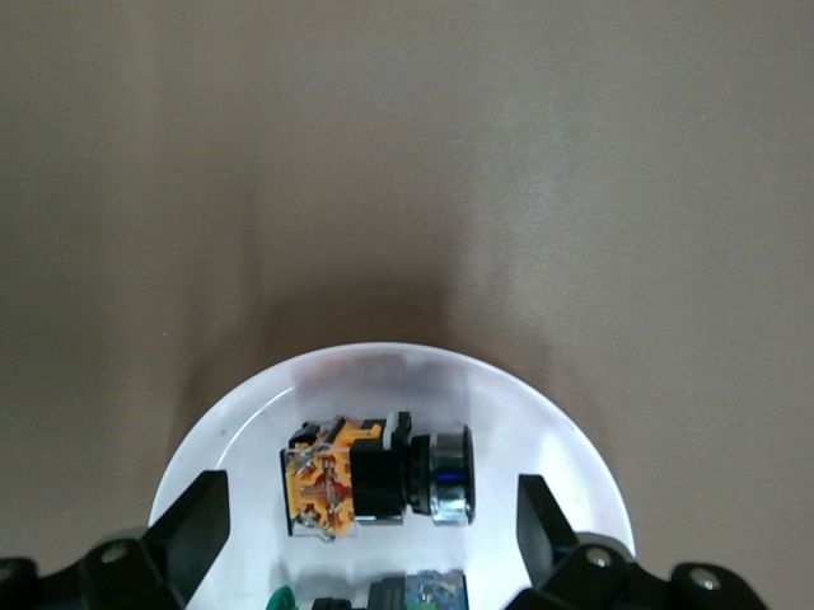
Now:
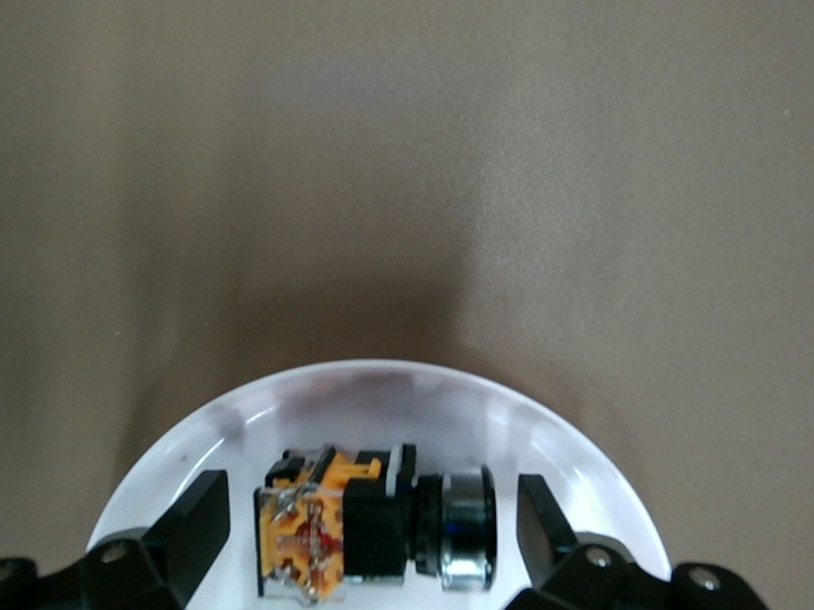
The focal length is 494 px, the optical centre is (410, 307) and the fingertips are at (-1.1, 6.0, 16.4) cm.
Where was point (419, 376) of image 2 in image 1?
[409, 355]
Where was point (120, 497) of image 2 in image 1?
[175, 464]
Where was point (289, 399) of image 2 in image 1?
[304, 379]
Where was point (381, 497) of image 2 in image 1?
[380, 451]
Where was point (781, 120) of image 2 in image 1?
[699, 125]
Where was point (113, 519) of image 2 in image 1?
[171, 481]
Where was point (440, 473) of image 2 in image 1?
[429, 433]
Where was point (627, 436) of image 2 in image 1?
[587, 398]
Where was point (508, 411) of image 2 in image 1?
[486, 381]
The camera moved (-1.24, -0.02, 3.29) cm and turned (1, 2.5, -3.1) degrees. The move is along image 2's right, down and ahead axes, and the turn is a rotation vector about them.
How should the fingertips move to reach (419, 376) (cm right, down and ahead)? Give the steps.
Match in image 1: (409, 355)
Lens distortion: small
Corrected for the turn = (409, 355) rotated by (-1, -2.5, 3.1) degrees = (385, 363)
Shift in x = 385 - 419 = -34 px
Pixels from centre = 385 - 410 = -25 px
Depth = (focal length * move right - pixels from centre * move ahead) / shift = (494 * (-1.24) - (-25) * 3.29) / (-34) = (-612.56 - (-82.25)) / (-34) = -530.31 / (-34) = 15.6 cm
Right of the camera = (x - centre x) * depth / focal length = (419 - 410) * 15.6 / 494 = 0.3 cm
Down from the camera = (y - centre y) * depth / focal length = (376 - 307) * 15.6 / 494 = 2.2 cm
From the fingertips = (right, down, depth) - fingertips = (0.3, 2.2, 15.6) - (-1.1, 6.0, 16.4) = (1.4, -3.8, -0.8) cm
Between the fingers? no
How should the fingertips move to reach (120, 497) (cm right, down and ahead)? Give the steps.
Match in image 1: (175, 464)
Lens distortion: small
Corrected for the turn = (175, 464) rotated by (-1, -2.5, 3.1) degrees = (138, 463)
Shift in y = 463 - 497 = -34 px
Pixels from centre = 463 - 307 = 156 px
Depth = (focal length * move down - pixels from centre * move ahead) / shift = (494 * (-0.02) - 156 * 3.29) / (-34) = (-9.88 - 513.24) / (-34) = -523.12 / (-34) = 15.4 cm
Right of the camera ~ -9.2 cm
Down from the camera ~ 6.0 cm
From the fingertips = (right, down, depth) - fingertips = (-9.2, 6.0, 15.4) - (-1.1, 6.0, 16.4) = (-8.1, 0.0, -1.0) cm
Between the fingers? no
